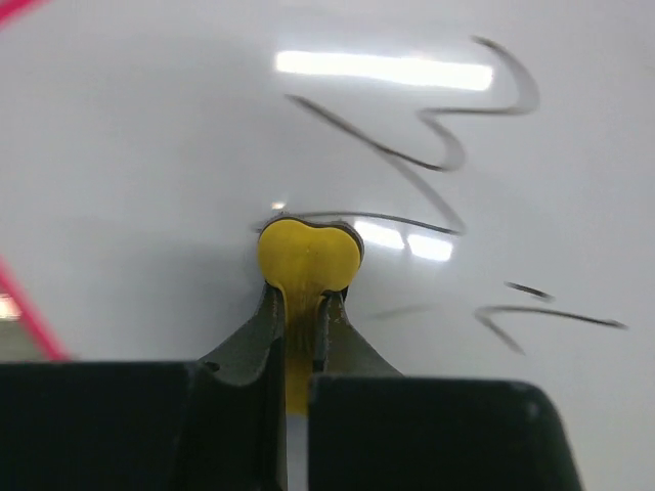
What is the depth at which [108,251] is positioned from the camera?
15.9 cm

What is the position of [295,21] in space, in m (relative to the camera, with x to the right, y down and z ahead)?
(-0.011, -0.083, 0.145)

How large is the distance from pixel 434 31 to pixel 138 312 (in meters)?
0.155

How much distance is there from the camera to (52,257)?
16.2 cm

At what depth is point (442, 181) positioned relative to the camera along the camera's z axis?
146mm

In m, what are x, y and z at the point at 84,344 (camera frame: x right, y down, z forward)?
(-0.100, 0.040, 0.164)

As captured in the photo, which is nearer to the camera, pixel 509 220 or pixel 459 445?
pixel 459 445

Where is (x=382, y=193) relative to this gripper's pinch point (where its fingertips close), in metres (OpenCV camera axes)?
(0.027, -0.038, -0.001)

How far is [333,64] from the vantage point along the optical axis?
14.5cm

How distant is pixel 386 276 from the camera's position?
5.95 inches

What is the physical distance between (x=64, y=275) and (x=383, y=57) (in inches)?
5.96

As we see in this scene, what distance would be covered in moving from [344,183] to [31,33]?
136 mm

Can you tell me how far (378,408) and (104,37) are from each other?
0.177m

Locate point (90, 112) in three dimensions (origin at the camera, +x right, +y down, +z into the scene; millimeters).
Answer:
(-92, -53, 155)

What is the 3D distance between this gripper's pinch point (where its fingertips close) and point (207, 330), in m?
0.046

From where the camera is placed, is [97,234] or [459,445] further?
[97,234]

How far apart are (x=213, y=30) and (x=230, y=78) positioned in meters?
0.019

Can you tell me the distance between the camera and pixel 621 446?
16.1 centimetres

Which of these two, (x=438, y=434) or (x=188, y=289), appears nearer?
(x=438, y=434)

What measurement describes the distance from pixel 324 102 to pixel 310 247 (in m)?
0.055

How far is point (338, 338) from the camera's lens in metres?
0.094

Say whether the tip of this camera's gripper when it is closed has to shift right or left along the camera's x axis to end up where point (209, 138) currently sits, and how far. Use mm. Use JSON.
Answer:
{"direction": "left", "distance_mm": 39}

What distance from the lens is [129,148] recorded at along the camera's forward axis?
0.509 ft

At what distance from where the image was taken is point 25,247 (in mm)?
162
